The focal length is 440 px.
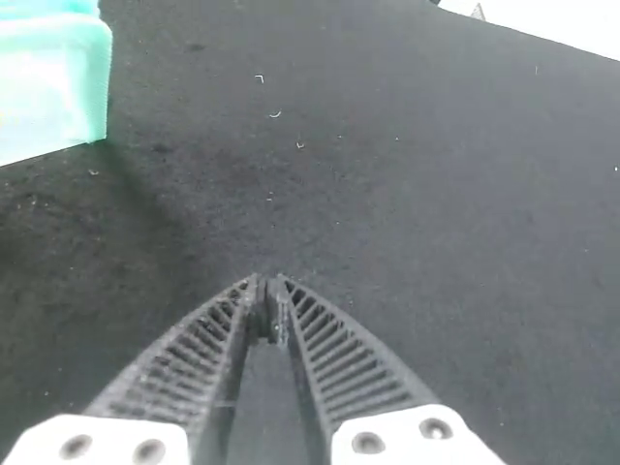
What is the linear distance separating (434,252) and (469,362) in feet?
0.192

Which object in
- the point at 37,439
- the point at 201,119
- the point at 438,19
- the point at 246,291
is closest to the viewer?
the point at 37,439

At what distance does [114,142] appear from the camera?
0.238m

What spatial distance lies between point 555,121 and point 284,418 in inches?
11.03

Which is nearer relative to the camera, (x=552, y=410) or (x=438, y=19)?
(x=552, y=410)

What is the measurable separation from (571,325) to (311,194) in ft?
0.494

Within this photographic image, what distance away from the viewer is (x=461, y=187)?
26.6 centimetres

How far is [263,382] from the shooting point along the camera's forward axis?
18.4cm

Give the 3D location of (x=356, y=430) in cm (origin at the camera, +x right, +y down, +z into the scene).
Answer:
(0.9, 3.6, 7.7)

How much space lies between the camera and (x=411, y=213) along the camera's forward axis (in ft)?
0.812

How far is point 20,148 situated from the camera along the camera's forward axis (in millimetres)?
217

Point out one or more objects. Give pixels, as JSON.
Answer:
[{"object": "pouch", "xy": [48, 78]}]

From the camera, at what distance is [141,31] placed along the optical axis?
293 millimetres

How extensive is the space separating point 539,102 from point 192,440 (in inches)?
13.46

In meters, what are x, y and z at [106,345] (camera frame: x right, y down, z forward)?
(-0.081, 0.049, 0.181)

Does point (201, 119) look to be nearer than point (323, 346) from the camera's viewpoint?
No

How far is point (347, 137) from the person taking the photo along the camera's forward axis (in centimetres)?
27.2

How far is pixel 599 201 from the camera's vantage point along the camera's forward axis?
0.919 ft
